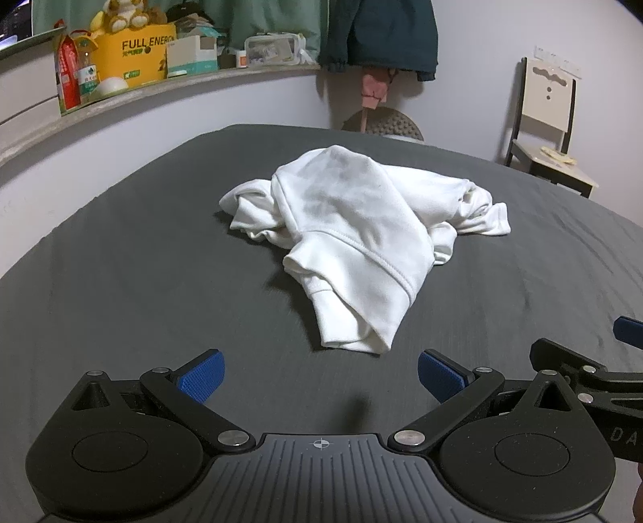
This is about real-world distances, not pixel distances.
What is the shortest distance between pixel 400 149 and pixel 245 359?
0.55m

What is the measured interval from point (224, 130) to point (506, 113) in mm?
1505

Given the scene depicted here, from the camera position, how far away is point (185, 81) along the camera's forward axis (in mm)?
555

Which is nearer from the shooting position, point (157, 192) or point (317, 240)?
point (317, 240)

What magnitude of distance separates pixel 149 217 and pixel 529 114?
5.919 feet

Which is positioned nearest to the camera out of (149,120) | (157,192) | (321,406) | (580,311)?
(321,406)

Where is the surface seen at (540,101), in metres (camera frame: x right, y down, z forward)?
(1.191, -1.005, 1.108)

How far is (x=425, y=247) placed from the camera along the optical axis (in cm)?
23.8

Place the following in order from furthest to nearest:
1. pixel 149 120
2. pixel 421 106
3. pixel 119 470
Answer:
pixel 421 106 > pixel 149 120 > pixel 119 470

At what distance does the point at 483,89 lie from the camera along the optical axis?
1214 millimetres

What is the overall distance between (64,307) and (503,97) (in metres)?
1.89

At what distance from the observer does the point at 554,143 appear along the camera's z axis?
124.3 cm

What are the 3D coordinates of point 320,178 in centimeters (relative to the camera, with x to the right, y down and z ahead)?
(-0.3, -10.4, 28.3)

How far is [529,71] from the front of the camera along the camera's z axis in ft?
3.36

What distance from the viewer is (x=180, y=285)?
255 millimetres

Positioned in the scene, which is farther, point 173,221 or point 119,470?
point 173,221

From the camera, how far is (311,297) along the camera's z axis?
226 millimetres

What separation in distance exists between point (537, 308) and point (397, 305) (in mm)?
177

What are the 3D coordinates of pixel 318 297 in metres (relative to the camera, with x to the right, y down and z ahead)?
(-0.003, 0.009, 0.225)

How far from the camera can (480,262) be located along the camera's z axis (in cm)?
31.0

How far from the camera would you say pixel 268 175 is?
43.6cm

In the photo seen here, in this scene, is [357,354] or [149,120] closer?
[357,354]

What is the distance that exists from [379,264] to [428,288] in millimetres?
75
